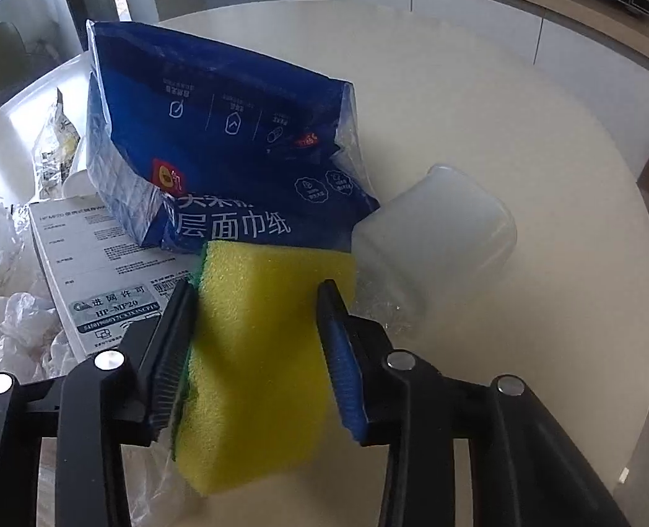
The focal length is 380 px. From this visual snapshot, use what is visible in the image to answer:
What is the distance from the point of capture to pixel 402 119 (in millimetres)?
294

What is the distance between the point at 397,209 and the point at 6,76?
4.850ft

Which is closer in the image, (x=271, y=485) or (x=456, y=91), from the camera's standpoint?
(x=271, y=485)

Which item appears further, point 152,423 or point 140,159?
point 140,159

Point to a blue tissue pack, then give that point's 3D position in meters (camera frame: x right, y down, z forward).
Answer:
(220, 140), at (-0.043, -0.051, 0.148)

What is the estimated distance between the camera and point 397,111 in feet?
0.99

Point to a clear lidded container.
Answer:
[436, 227]

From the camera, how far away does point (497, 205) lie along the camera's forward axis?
15.8 centimetres

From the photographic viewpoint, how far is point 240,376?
104mm

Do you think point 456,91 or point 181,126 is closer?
point 181,126

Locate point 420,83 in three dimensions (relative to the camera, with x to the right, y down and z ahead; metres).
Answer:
(0.098, -0.167, 0.331)

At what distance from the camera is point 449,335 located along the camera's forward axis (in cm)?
18.5

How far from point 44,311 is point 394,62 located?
1.260 ft

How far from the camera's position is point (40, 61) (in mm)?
1666

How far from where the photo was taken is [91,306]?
124 mm

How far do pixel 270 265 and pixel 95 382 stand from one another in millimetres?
57

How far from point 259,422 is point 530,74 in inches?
17.26

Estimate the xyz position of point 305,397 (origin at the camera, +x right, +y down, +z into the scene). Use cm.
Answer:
(-0.5, 4.4, 11.9)

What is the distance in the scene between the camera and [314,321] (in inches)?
4.58
